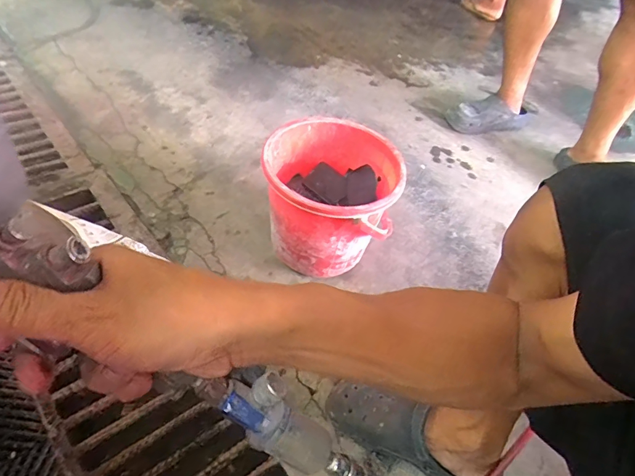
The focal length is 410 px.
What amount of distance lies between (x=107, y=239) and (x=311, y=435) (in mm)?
614

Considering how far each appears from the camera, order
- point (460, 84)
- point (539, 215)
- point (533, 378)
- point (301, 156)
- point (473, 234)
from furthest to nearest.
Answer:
point (460, 84), point (473, 234), point (301, 156), point (539, 215), point (533, 378)

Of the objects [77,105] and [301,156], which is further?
[77,105]

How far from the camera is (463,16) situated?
6.965 feet

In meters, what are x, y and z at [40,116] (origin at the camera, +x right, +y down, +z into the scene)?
(-0.760, -0.334, 1.115)

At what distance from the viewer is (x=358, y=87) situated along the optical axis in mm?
1387

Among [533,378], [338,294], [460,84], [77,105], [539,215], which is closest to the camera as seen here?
[338,294]

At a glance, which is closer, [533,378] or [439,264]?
[533,378]

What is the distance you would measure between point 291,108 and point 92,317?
44.63 inches

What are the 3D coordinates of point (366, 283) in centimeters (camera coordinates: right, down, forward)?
(9.7, 9.0, 80.7)

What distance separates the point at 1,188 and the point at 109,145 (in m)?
0.91

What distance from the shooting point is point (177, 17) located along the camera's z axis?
1610 millimetres

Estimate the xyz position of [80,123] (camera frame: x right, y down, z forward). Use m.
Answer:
(-0.646, -0.313, 1.108)

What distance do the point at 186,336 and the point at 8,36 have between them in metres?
1.73

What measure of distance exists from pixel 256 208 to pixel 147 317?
718mm

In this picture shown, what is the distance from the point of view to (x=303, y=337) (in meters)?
0.24

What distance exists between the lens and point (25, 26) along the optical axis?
4.846ft

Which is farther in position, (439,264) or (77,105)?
(77,105)

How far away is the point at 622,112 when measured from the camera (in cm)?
112.0

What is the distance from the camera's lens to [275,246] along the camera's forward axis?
811 millimetres

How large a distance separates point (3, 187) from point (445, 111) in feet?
4.21

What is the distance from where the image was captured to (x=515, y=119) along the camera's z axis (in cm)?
129.6

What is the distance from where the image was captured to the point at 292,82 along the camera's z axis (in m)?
1.38
